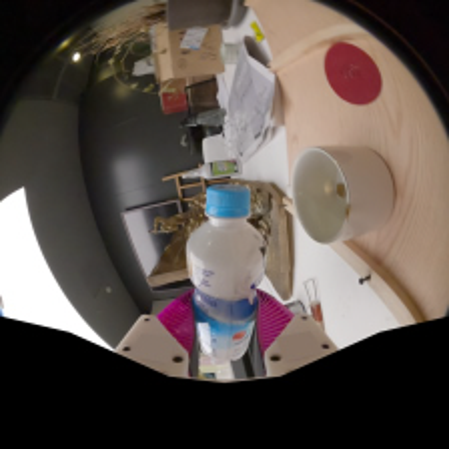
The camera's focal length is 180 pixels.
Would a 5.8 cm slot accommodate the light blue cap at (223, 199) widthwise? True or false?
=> True
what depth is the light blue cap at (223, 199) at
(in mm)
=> About 97 mm
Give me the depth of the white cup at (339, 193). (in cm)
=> About 17.5 cm
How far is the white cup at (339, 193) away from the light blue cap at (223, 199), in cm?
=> About 16.0 cm
